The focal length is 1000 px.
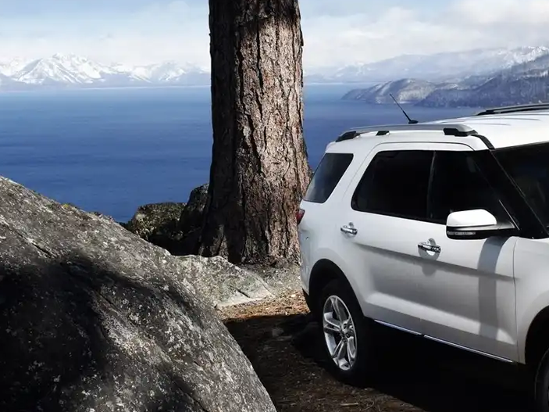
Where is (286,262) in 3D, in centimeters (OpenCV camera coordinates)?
(15, 68, 1235)

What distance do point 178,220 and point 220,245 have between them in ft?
10.2

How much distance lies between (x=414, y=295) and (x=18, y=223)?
3.17 meters

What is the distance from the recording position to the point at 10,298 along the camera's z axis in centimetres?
383

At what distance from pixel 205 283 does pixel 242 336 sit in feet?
6.03

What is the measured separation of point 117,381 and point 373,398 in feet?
12.5

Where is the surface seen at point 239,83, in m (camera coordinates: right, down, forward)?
(-0.41, -1.47, 11.99)

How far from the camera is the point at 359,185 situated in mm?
7453

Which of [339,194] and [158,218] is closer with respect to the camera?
[339,194]

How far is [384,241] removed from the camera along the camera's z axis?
6.95 metres

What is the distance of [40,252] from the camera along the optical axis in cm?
412

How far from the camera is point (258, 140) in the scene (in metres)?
12.1

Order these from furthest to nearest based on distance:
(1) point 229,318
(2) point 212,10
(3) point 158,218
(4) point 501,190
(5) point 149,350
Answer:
(3) point 158,218
(2) point 212,10
(1) point 229,318
(4) point 501,190
(5) point 149,350

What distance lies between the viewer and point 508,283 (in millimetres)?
5778

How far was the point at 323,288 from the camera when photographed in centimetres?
780

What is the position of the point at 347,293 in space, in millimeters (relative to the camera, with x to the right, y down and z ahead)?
(544, 646, 7451)

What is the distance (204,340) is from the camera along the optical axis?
14.4ft

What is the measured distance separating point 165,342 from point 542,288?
7.59 ft

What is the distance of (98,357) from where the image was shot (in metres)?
3.77

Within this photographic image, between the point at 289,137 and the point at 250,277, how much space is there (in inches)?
71.2

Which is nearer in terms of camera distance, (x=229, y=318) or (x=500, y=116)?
(x=500, y=116)

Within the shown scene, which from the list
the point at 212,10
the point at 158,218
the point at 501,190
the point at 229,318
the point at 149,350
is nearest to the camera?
the point at 149,350

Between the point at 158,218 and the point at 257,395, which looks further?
the point at 158,218
